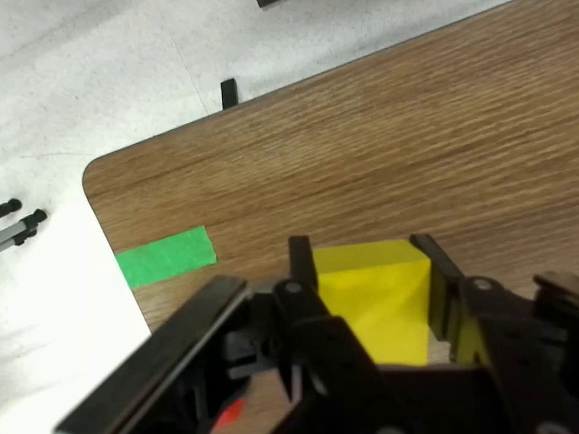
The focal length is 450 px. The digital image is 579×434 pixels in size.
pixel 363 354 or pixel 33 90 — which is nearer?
pixel 363 354

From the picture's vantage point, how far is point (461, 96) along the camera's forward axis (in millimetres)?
240

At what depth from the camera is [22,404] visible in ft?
3.80

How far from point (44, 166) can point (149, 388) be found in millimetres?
1049

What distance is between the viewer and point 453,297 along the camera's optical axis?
0.439ft

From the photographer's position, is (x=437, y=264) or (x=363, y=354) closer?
(x=363, y=354)

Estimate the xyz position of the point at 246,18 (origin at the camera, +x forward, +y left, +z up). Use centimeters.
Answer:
(88.9, 8.5, 39.0)

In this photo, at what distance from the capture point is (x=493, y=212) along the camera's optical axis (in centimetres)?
25.4

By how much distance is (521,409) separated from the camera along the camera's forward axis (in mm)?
74

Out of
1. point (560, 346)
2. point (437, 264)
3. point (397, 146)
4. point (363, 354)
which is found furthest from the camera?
point (397, 146)

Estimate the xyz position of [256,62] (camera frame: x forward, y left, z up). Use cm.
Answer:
(90.9, 6.6, 31.0)

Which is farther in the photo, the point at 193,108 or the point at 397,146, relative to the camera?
the point at 193,108

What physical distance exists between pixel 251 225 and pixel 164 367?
0.570 ft

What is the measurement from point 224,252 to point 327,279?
5.58 inches

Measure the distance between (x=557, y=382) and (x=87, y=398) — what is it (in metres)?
0.09

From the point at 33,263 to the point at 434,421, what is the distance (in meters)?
1.16

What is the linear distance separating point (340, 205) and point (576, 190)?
0.13 metres

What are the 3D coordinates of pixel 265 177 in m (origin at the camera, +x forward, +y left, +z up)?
(0.257, 0.014, 0.023)

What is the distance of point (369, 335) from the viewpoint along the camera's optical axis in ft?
0.47

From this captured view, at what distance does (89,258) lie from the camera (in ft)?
3.41

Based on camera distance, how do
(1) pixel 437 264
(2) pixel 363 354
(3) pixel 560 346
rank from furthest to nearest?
(1) pixel 437 264, (3) pixel 560 346, (2) pixel 363 354

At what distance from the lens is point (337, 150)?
251 mm

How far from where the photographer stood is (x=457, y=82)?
9.36 inches
